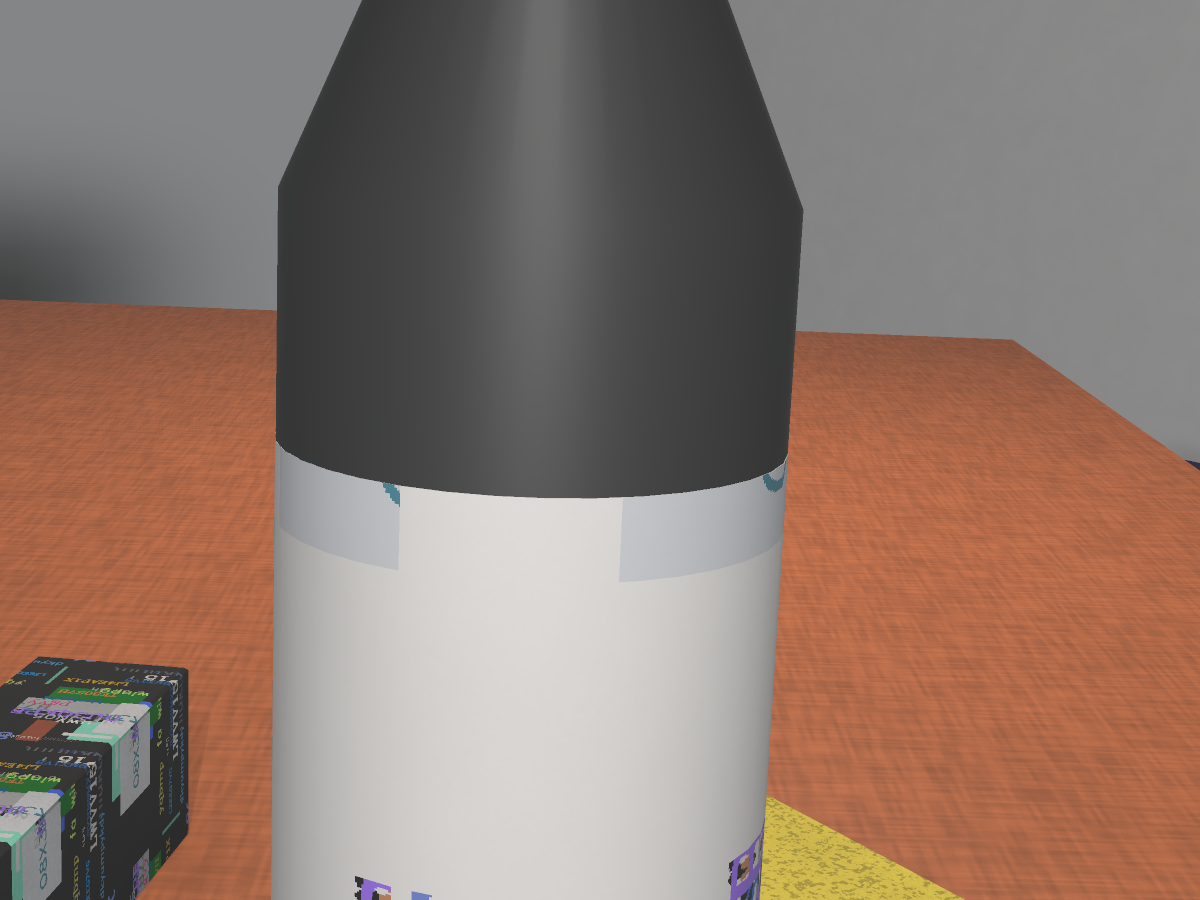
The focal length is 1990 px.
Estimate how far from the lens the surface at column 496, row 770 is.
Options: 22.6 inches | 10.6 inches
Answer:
10.6 inches
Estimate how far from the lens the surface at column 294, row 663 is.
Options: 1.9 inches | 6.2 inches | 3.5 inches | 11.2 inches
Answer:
11.2 inches
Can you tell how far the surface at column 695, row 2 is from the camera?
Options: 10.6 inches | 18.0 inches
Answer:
10.6 inches
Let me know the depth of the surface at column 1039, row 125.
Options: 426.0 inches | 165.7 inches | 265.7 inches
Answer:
165.7 inches
